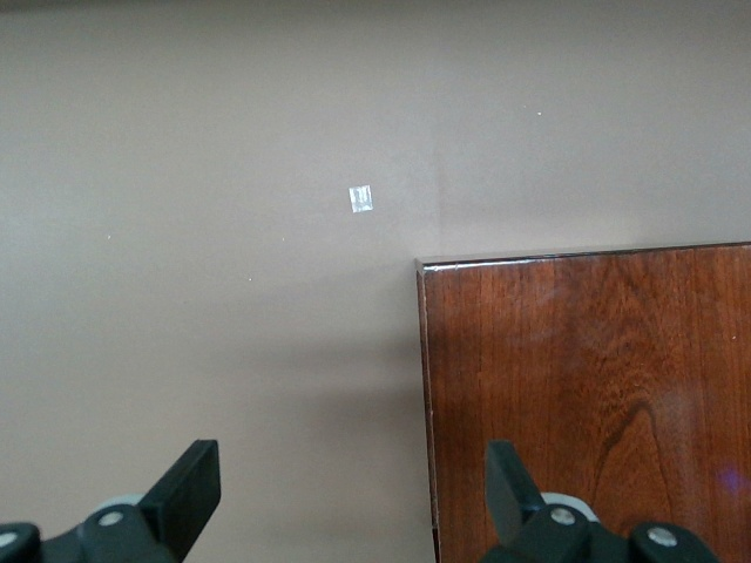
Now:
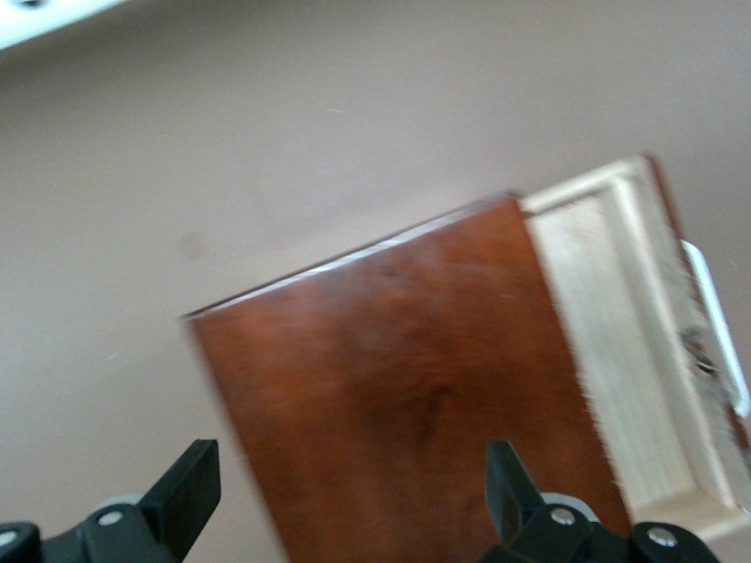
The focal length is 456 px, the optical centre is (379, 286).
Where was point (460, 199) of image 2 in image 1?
[628, 232]
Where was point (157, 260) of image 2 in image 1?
[323, 203]
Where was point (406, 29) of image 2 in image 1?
[630, 57]
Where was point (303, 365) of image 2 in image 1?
[521, 344]
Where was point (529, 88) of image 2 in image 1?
[728, 147]
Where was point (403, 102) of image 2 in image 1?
[604, 125]
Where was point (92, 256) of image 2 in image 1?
[262, 180]
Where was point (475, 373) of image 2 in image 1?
[677, 399]
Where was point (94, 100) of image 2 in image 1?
[313, 35]
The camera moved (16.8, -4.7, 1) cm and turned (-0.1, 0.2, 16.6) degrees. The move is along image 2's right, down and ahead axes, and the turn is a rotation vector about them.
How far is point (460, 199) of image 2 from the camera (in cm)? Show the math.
Same point in image 1: (628, 232)
Lens distortion: small
With the camera's turn undone = (628, 232) rotated by (0.1, -0.2, -16.6) degrees = (600, 163)
Parallax in x = 600 - 460 = 140 px
Pixels from centre = 600 - 379 = 221 px
Depth = (focal length × move right - pixels from centre × move ahead) / parallax = (456 × 16.8 - 221 × 1) / 140 = (7660.8 - 221) / 140 = 7439.8 / 140 = 53.1 cm
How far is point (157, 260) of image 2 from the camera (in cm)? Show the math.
Same point in image 1: (323, 203)
Lens distortion: small
With the camera's turn undone = (323, 203) rotated by (0.1, -0.2, -16.6) degrees = (300, 222)
Parallax in x = 300 - 157 = 143 px
Pixels from centre = 300 - 379 = -79 px
Depth = (focal length × move right - pixels from centre × move ahead) / parallax = (456 × 16.8 - (-79) × 1) / 143 = (7660.8 - (-79)) / 143 = 7739.8 / 143 = 54.1 cm
